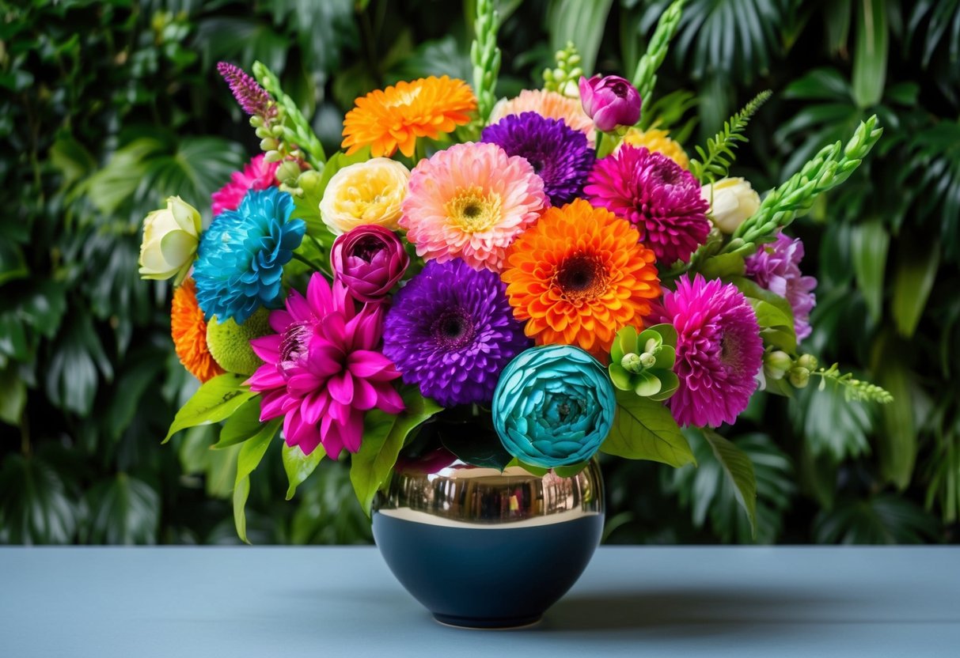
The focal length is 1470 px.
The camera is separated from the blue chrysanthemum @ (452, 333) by 101 centimeters.
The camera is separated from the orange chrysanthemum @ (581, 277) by 101 centimeters.
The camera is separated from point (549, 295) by 99 centimeters.
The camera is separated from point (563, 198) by 105 centimeters.
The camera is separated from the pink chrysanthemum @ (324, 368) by 99 centimeters.
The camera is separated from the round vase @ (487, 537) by 103 centimeters.
